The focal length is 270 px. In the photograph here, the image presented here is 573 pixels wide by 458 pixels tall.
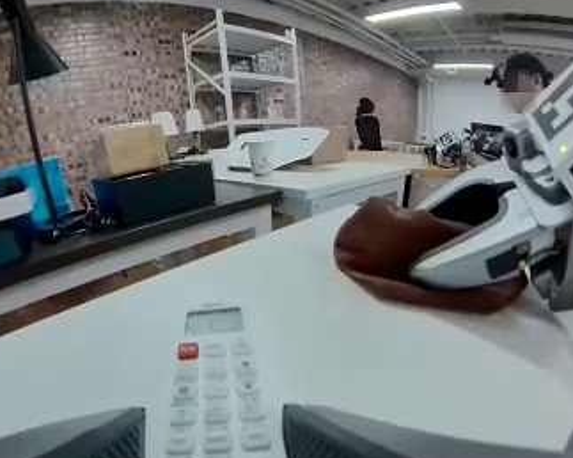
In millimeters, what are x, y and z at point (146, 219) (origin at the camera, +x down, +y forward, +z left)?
(-24, 433, 244)

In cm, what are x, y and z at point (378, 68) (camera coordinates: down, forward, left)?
(-307.8, 508.3, -188.0)

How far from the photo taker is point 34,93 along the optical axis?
1498 millimetres

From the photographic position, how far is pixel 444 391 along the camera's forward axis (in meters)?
0.125

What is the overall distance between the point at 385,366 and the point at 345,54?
514.8cm

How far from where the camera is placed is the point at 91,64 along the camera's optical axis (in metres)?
1.799

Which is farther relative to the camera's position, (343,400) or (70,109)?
(70,109)

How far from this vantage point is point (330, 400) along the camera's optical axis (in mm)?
117

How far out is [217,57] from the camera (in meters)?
2.649

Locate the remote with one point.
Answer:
[211,398]

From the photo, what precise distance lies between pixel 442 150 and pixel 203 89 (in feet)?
7.465

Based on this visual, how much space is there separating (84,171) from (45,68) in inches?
79.94

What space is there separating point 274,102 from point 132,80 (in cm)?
137.1

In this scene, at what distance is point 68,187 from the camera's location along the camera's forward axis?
6.043 feet

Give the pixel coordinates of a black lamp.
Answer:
[23, 34]

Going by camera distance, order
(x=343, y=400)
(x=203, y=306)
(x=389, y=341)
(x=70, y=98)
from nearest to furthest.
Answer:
(x=343, y=400) < (x=389, y=341) < (x=203, y=306) < (x=70, y=98)

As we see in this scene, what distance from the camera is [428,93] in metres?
6.288

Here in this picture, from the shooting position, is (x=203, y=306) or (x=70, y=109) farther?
(x=70, y=109)

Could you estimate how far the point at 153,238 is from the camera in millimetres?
430
